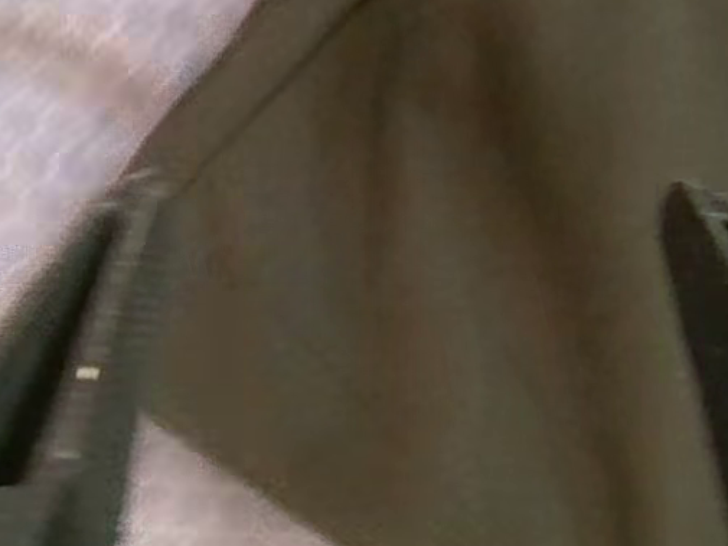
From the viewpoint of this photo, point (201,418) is 151 mm away.
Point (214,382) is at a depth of 151 mm.
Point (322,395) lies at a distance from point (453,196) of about 38 mm.
